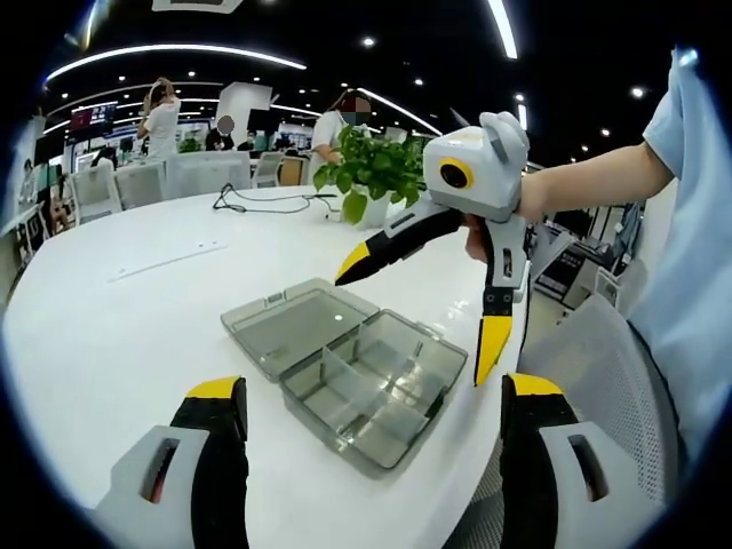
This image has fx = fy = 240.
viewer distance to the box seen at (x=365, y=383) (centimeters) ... 19
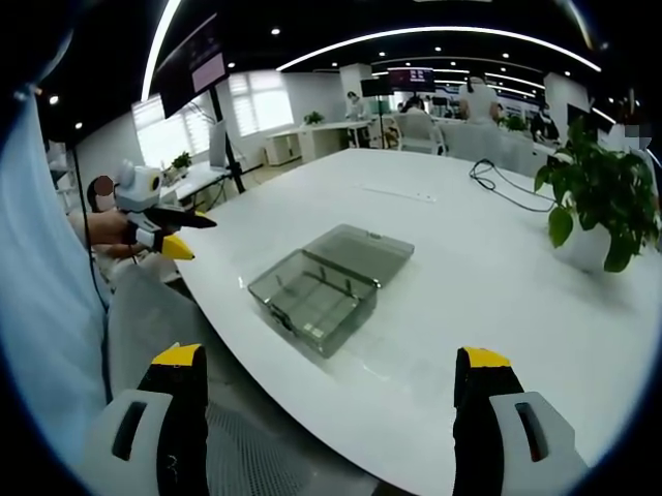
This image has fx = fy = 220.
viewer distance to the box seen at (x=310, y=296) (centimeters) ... 34
